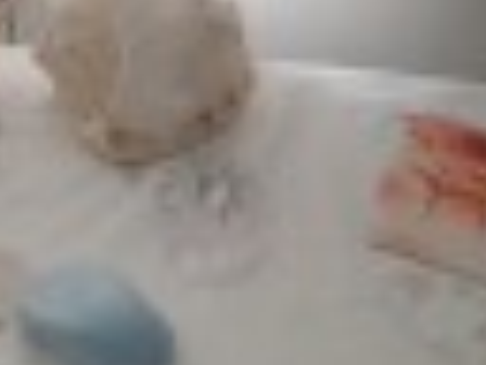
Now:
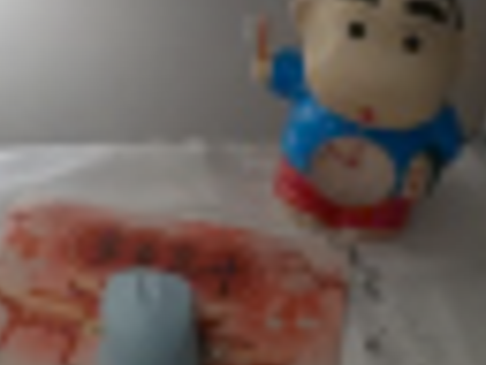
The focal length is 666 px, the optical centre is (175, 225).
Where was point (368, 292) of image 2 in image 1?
out of view
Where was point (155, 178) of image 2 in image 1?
out of view
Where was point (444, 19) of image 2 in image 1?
out of view
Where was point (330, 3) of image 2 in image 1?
out of view
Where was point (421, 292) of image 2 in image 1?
out of view
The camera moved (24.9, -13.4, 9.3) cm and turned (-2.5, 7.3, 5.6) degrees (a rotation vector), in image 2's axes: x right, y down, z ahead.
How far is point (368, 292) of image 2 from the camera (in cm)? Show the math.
Match in image 1: out of view, so can't triangulate
Depth by eye ≈ 46.7 cm
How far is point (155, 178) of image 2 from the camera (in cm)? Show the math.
Match in image 1: out of view, so can't triangulate
Depth by eye ≈ 54.1 cm
